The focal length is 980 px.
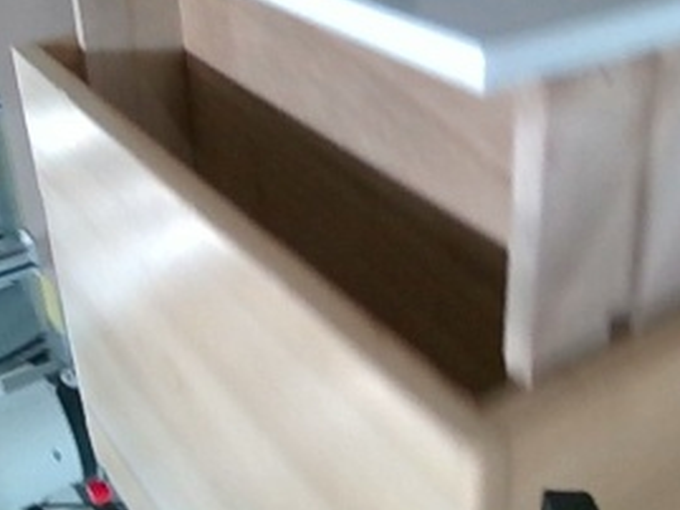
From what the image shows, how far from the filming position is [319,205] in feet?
1.403

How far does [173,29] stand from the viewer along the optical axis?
48.0 cm

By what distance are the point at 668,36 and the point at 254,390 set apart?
0.175 m

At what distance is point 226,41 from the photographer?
451mm

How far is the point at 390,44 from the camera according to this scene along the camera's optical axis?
212mm

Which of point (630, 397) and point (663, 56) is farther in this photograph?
point (630, 397)

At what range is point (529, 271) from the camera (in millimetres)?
226

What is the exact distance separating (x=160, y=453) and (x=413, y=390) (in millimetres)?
258

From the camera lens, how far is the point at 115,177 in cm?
38.2

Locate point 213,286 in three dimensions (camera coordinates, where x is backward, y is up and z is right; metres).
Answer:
(-0.323, -0.010, -0.041)

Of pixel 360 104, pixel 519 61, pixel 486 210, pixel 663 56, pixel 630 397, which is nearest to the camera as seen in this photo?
pixel 519 61

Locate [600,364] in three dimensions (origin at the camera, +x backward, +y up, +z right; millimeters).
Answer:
(-240, -26, 63)

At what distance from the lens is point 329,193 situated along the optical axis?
418mm

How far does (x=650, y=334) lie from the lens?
0.249 meters

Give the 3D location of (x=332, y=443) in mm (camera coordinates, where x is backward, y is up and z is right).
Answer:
(-282, -52, -2)

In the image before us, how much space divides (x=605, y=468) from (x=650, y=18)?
11.0cm

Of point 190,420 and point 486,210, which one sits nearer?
point 486,210

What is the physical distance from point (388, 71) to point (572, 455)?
0.168 m

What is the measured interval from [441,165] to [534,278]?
0.127 m

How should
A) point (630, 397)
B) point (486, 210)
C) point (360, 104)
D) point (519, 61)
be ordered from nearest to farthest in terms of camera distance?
point (519, 61)
point (630, 397)
point (486, 210)
point (360, 104)

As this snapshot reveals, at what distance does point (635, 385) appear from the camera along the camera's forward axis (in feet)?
0.789

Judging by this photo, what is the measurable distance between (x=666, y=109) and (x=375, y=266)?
0.631 ft
